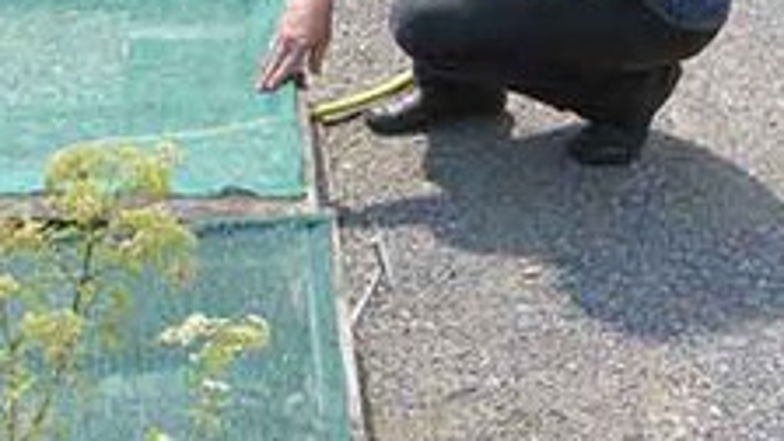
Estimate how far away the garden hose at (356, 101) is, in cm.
418.0
